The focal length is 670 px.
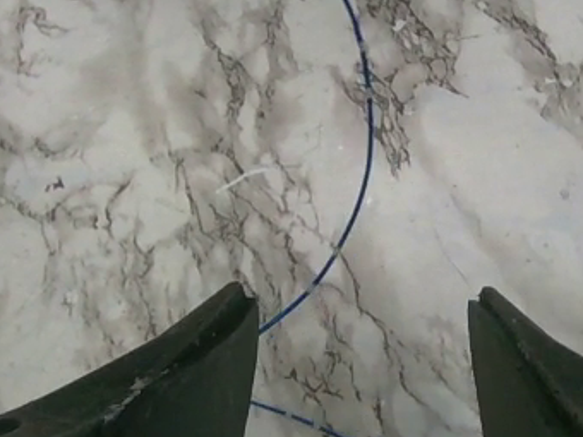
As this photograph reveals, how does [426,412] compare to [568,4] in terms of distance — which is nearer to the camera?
[426,412]

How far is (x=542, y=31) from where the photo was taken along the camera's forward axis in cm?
34.8

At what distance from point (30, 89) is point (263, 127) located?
132mm

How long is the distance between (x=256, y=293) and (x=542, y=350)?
0.223 meters

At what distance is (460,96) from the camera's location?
340mm

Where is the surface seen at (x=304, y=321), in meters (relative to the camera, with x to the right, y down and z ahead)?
(0.006, 0.046, 0.306)

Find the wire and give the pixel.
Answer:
[369,141]

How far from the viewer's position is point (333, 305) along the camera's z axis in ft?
1.004

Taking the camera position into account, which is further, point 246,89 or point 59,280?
point 246,89

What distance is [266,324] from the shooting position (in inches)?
12.12

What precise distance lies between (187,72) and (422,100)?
127 millimetres

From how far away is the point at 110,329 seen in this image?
1.049 ft

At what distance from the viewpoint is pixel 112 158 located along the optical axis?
1.173ft

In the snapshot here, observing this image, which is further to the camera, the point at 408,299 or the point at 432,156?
the point at 432,156

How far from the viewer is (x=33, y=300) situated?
1.090ft

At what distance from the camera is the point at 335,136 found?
342mm

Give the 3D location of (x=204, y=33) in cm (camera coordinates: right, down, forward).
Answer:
(-4.7, -10.3, 38.2)

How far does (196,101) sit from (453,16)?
0.147 m
